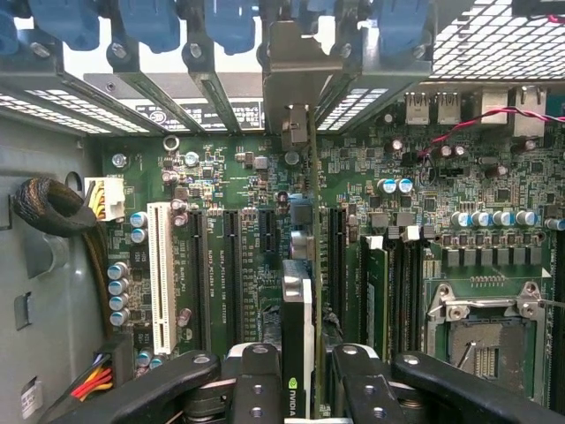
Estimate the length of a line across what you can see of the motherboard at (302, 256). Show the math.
Real size ≈ 27.3 cm
Endpoints: (109, 250), (555, 265)
Size in the image = sqrt((555 - 109)^2 + (265 - 250)^2) = 446 px
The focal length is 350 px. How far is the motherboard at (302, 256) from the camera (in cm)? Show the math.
Distance = focal length * real size / size in the image = 350 * 27.3 / 446 = 21.4 cm
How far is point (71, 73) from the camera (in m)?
0.097
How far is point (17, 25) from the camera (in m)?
0.088
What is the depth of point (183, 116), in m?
0.158
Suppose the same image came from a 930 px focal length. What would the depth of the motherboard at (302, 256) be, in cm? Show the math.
Distance = focal length * real size / size in the image = 930 * 27.3 / 446 = 56.9 cm
